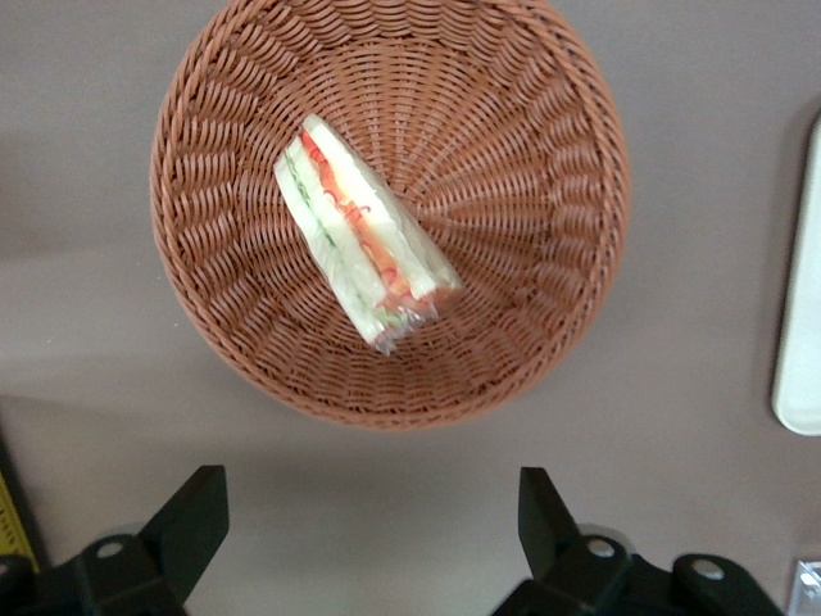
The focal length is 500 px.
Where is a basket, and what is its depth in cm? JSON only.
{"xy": [513, 194], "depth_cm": 34.1}
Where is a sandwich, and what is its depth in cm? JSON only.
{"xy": [359, 239], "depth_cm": 26.5}
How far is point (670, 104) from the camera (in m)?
0.333
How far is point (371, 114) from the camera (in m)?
0.327
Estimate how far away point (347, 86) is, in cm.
32.2
